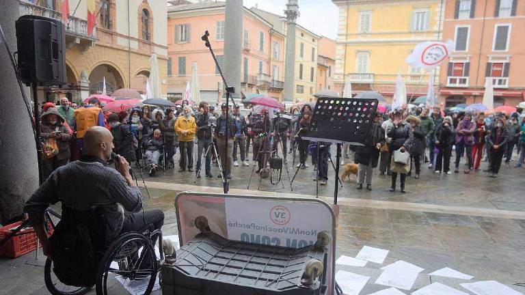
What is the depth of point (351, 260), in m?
3.66
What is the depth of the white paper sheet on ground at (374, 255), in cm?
384.5
